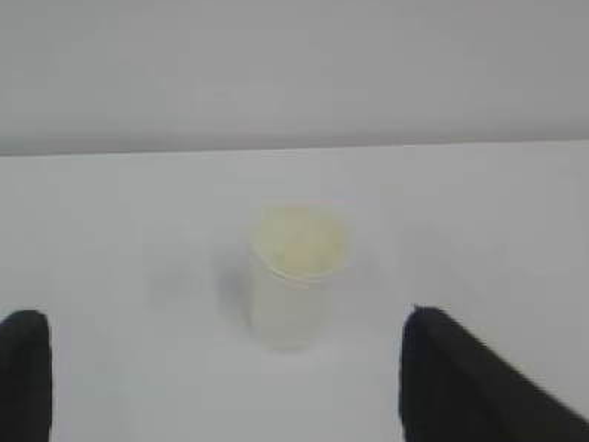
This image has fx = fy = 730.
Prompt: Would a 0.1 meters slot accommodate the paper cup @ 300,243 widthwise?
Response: yep

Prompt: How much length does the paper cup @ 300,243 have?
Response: around 0.102 meters

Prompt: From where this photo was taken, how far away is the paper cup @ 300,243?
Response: around 0.509 meters

